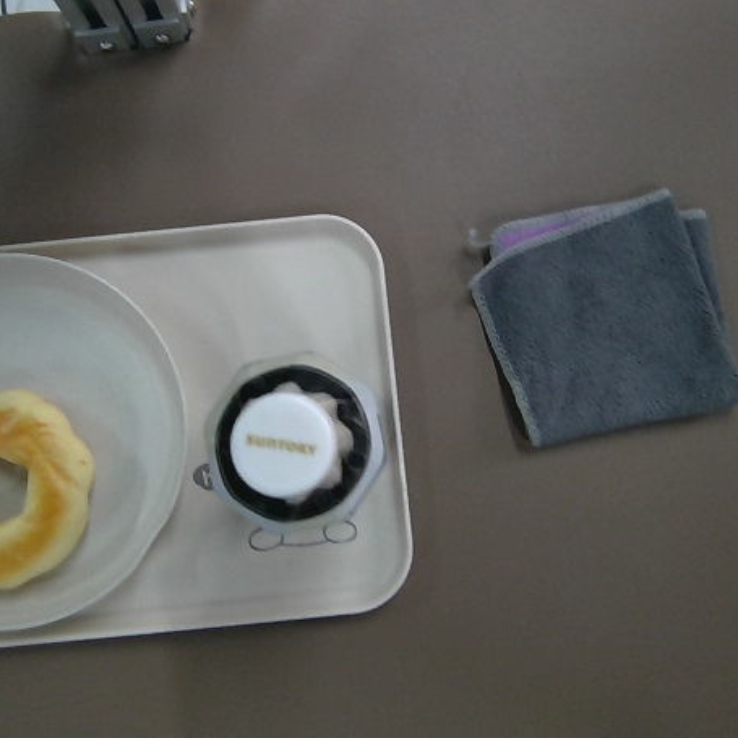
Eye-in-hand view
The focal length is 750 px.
<question>The grey cloth — how wide is it in reality?
(1) 13.1 cm
(2) 28.7 cm</question>
<answer>(1)</answer>
<question>How far away from the viewer does the tray sit?
(1) 28.0 cm
(2) 43.3 cm</question>
<answer>(2)</answer>
